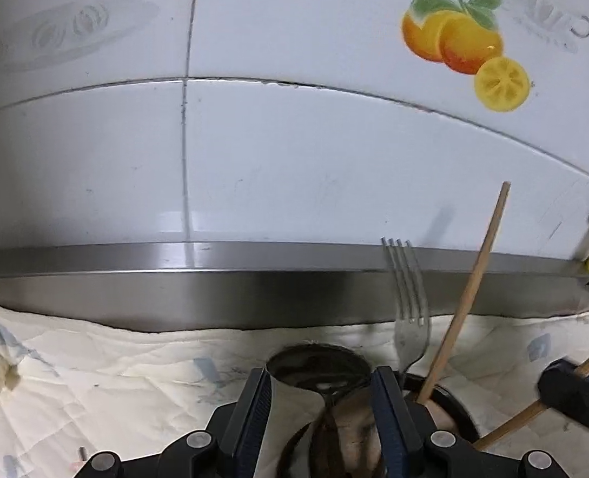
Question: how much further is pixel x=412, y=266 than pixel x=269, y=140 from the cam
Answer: 0.056 meters

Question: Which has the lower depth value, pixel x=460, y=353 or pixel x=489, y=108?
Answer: pixel x=489, y=108

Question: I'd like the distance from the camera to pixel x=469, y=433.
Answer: 0.150 meters

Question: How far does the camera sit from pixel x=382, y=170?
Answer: 0.203 meters

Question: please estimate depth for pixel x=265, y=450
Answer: 0.219 meters

